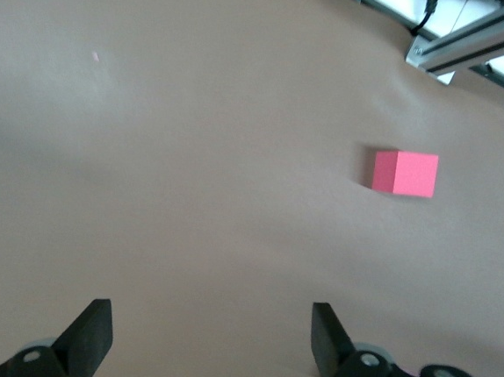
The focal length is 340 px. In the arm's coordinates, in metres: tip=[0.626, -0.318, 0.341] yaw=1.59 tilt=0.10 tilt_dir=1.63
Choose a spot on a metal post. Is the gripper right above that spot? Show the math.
Metal post: at (483, 40)
Where the gripper would land: (203, 214)
Gap right in the image ≈ 0.327 m
Gap up in the image ≈ 0.213 m
Image right, in the arm's axes = (cos(yaw), sin(yaw)) = (cos(1.59), sin(1.59)) = (-0.019, 1.000)
Image up, in the arm's axes = (-sin(yaw), cos(yaw)) = (-1.000, -0.019)
Move = gap right × image right + gap up × image up = 0.327 × (-0.019, 1.000) + 0.213 × (-1.000, -0.019) = (-0.219, 0.323) m
Target = tip + move = (0.626, -0.318) + (-0.219, 0.323) = (0.407, 0.005) m
Distance to move = √((-0.219)² + 0.323²) = 0.390 m
Lined up (within 0.02 m)? 0.390 ≥ 0.02, so no
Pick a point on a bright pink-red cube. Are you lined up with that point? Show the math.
Bright pink-red cube: at (401, 172)
Where the gripper would land: (203, 214)
Gap right in the image ≈ 0.274 m
Gap up in the image ≈ 0.060 m
Image right, in the arm's axes = (cos(yaw), sin(yaw)) = (cos(1.59), sin(1.59)) = (-0.019, 1.000)
Image up, in the arm's axes = (-sin(yaw), cos(yaw)) = (-1.000, -0.019)
Move = gap right × image right + gap up × image up = 0.274 × (-0.019, 1.000) + 0.060 × (-1.000, -0.019) = (-0.065, 0.273) m
Target = tip + move = (0.626, -0.318) + (-0.065, 0.273) = (0.561, -0.045) m
Distance to move = √((-0.065)² + 0.273²) = 0.281 m
Lined up (within 0.02 m)? 0.281 ≥ 0.02, so no
